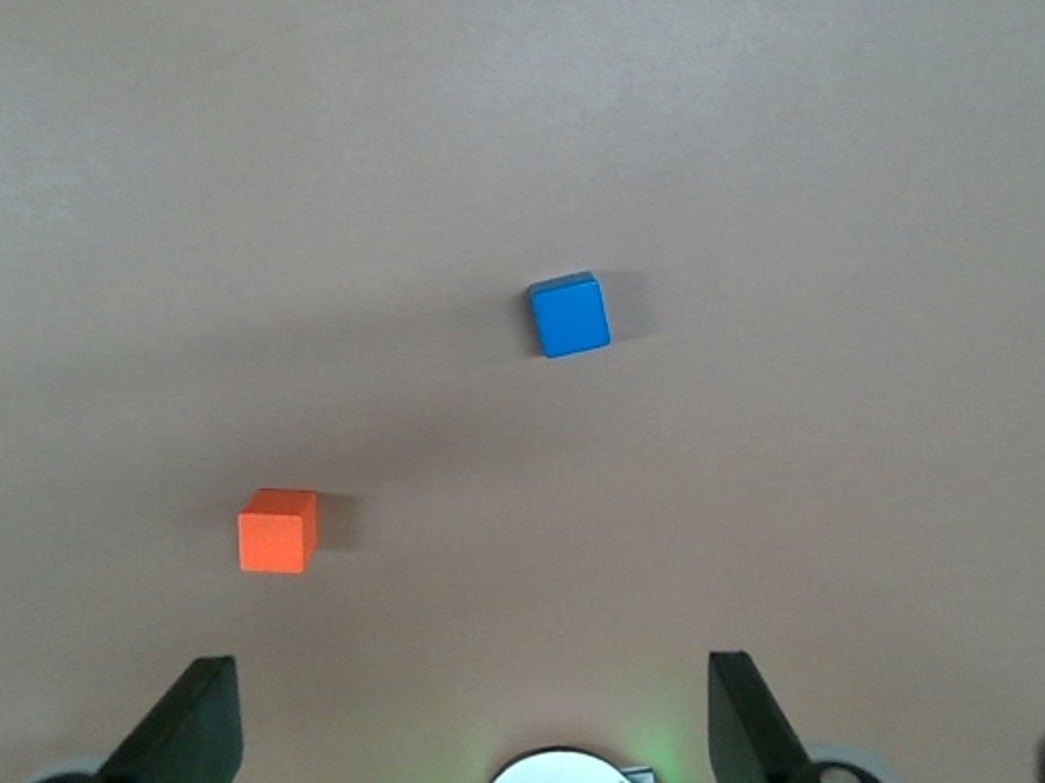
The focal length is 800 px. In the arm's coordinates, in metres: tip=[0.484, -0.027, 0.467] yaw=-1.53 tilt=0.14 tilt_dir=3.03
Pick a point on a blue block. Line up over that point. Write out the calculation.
Blue block: at (565, 301)
Going straight down, the gripper lands at: (518, 299)
Offset right in the image ≈ 0.034 m
Offset up in the image ≈ 0.006 m
Image right, in the arm's axes = (cos(yaw), sin(yaw)) = (cos(-1.53), sin(-1.53)) = (0.041, -0.999)
Image up, in the arm's axes = (-sin(yaw), cos(yaw)) = (0.999, 0.041)
Move = offset right · image right + offset up · image up = 0.034 · (0.041, -0.999) + 0.006 · (0.999, 0.041) = (0.007, -0.034) m
Target = tip + move = (0.484, -0.027) + (0.007, -0.034) = (0.491, -0.061) m
Distance to move = √(0.007² + (-0.034)²) = 0.035 m
Lined up before the move (within 0.02 m)? 0.035 ≥ 0.02, so no
